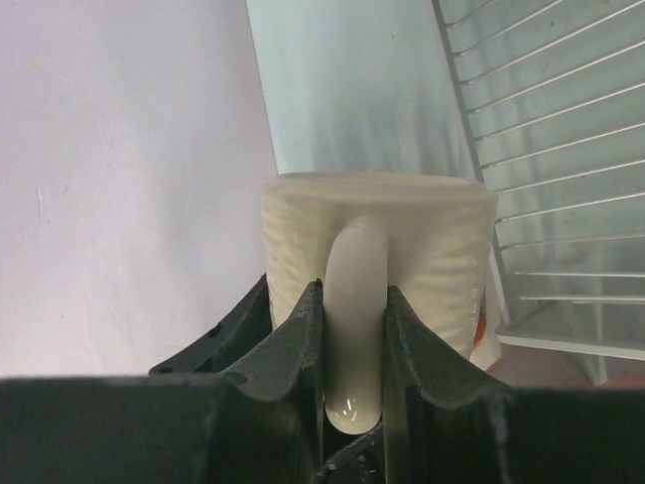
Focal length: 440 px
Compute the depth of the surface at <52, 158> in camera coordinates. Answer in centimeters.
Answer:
63.8 centimeters
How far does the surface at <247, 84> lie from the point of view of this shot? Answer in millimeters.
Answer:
783 millimeters
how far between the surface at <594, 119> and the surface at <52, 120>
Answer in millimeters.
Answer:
665 millimeters
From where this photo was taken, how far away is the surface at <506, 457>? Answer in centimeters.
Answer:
3.0 centimeters
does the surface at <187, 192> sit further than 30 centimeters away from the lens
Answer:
yes
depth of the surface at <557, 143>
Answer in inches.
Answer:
13.6 inches
